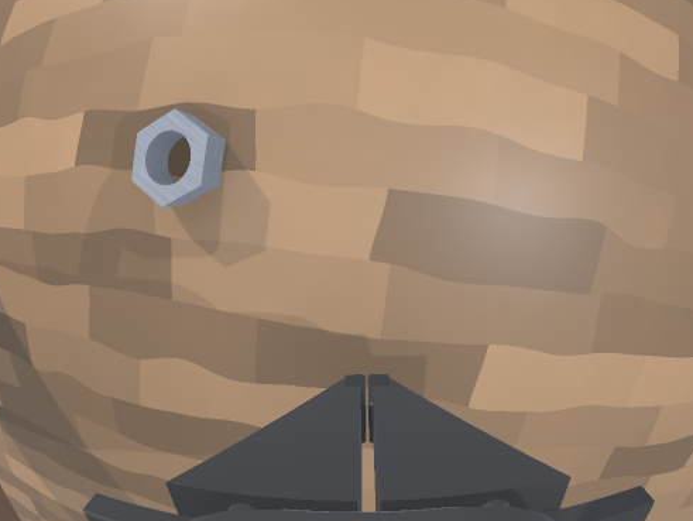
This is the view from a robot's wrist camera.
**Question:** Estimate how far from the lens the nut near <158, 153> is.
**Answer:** Roughly 10.4 cm.

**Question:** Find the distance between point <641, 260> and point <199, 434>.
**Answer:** Roughly 18.7 cm.

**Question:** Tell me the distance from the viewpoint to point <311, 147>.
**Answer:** Roughly 10.7 cm.

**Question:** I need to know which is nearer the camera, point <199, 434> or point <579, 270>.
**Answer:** Point <579, 270>.

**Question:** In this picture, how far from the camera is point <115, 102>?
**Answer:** Roughly 10.8 cm.

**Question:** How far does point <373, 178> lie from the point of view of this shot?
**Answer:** Roughly 10.7 cm.

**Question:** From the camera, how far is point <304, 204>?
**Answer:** Roughly 11.0 cm.

